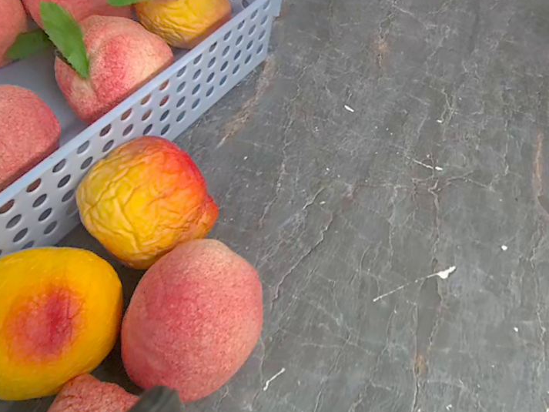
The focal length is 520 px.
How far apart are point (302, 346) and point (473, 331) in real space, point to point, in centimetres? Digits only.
11.7

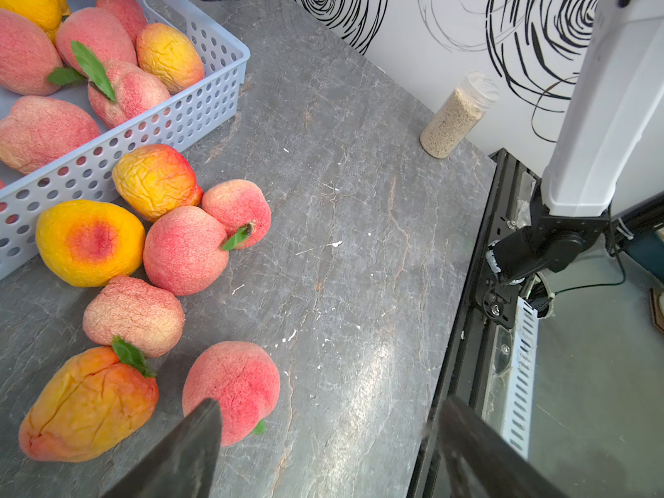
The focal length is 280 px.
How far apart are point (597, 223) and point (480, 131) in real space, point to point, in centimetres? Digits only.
38.0

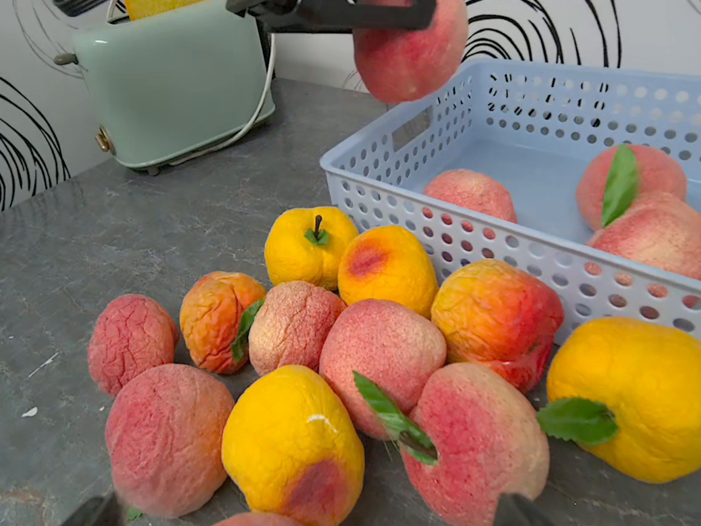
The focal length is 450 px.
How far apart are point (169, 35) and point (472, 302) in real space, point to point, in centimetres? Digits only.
46.7

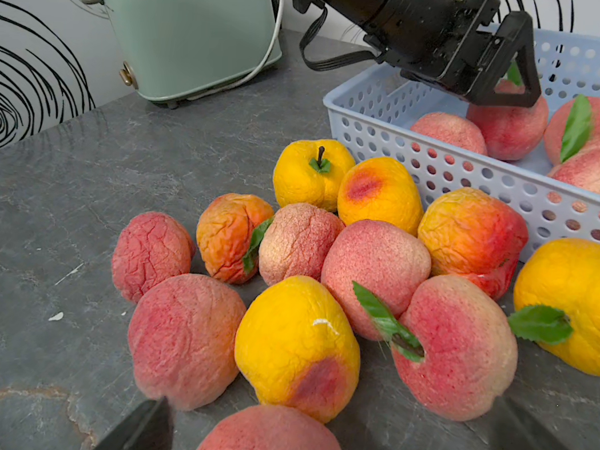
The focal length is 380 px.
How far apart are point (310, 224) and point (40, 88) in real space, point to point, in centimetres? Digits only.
58.5

